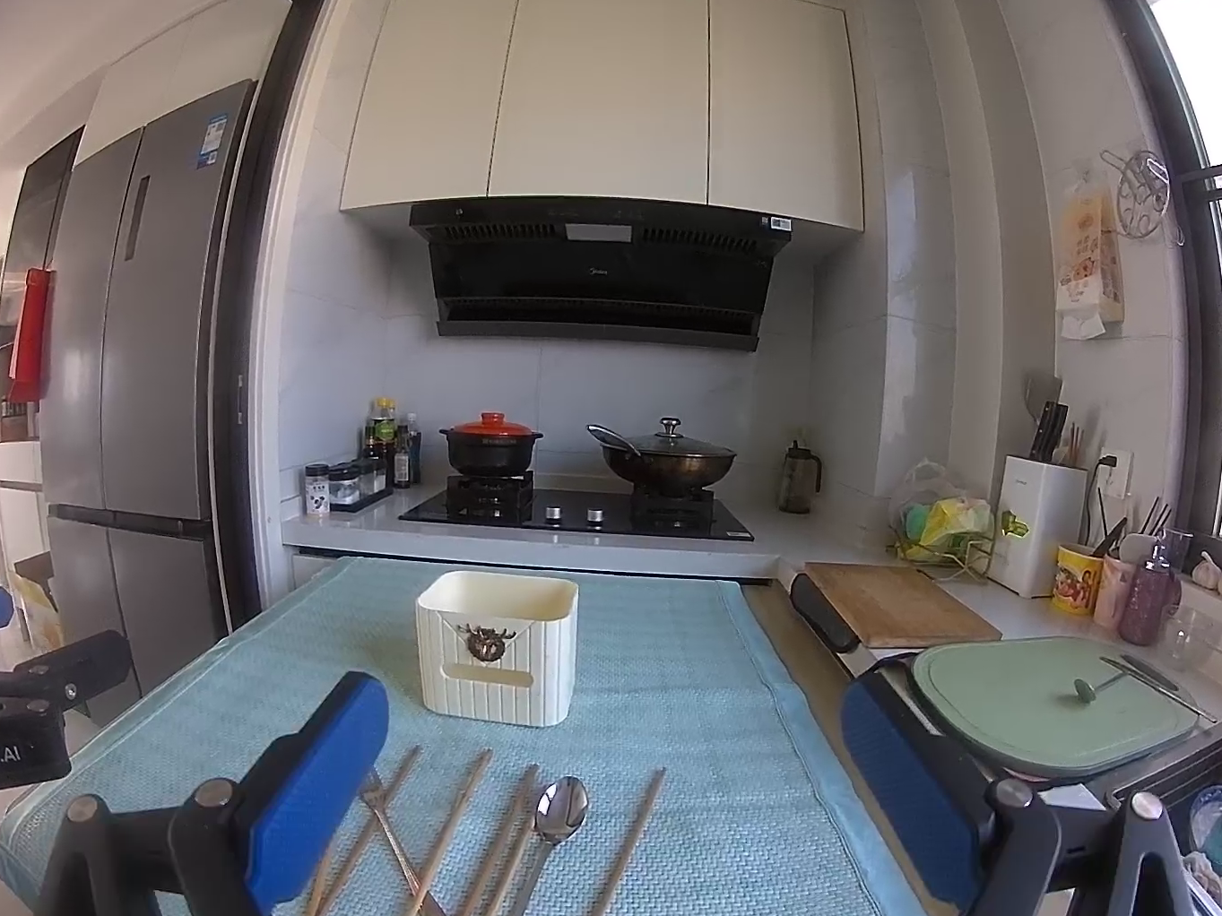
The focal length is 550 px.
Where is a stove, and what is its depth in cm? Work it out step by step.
Pixel: (469, 500)
Endpoints: (438, 494), (732, 514)
Apparent size = √((732 − 438)² + (514 − 494)²) = 295 px
Actual size ≈ 70.7 cm
Distance = focal length × actual size ÷ apparent size = 550 × 70.7 ÷ 295 = 131.8 cm
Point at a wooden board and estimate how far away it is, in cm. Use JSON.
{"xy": [888, 605], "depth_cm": 70.6}
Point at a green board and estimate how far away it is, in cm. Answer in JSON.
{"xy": [1007, 695], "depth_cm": 45.0}
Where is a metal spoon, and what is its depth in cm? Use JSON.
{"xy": [564, 799], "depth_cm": 40.9}
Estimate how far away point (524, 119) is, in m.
1.032
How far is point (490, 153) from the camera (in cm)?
105.0
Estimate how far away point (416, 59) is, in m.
0.987
